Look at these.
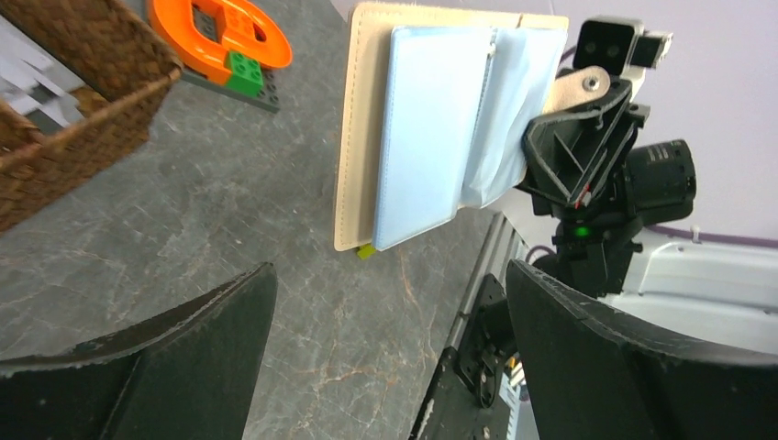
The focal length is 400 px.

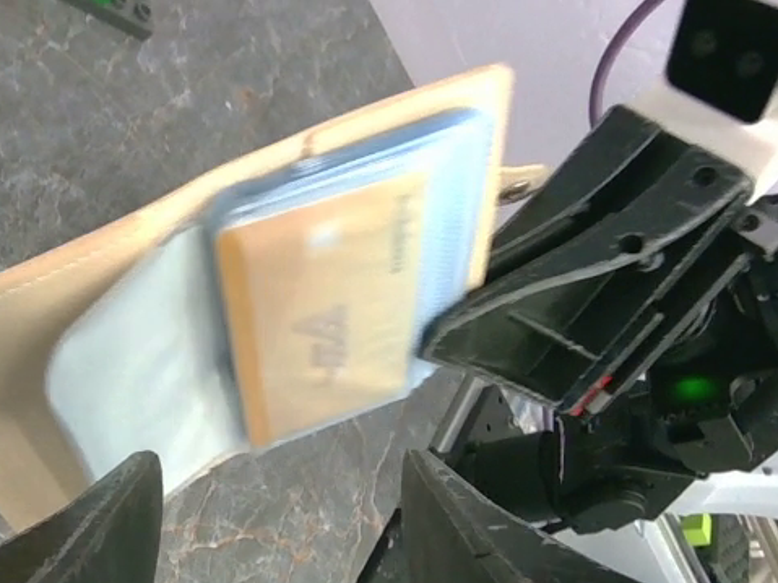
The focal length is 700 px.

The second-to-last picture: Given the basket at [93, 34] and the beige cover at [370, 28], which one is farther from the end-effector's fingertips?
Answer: the basket
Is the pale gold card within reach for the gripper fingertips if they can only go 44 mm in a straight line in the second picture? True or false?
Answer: false
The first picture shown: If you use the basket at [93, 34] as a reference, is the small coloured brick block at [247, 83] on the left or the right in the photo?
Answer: right
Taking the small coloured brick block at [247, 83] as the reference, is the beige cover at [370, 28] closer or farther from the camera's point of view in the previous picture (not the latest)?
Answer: closer
